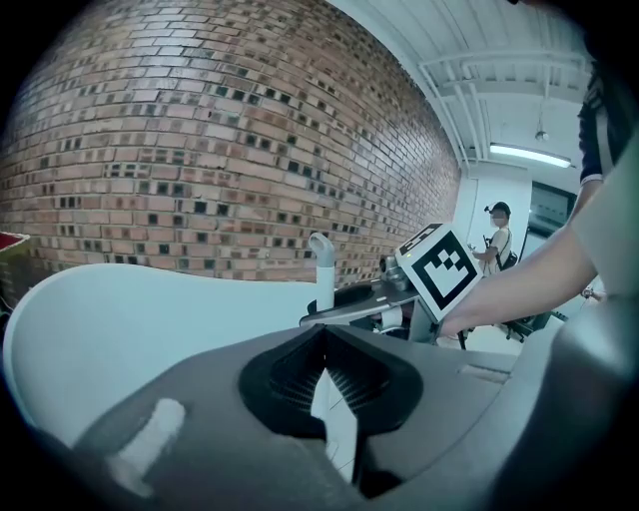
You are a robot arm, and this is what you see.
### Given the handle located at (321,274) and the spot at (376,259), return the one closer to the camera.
handle located at (321,274)

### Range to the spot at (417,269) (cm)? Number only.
11.9

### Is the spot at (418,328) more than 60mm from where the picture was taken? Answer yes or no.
Yes

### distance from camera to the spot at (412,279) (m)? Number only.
0.120

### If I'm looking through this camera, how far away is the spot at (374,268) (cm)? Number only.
124.4

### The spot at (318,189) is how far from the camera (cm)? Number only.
72.8

